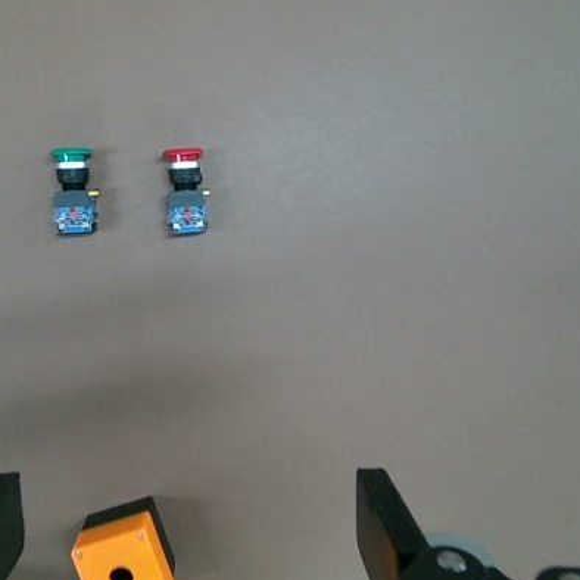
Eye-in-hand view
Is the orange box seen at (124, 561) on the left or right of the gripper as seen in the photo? left
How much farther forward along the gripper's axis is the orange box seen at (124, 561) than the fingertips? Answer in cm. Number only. 32.6
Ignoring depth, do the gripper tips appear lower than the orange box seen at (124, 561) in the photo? no
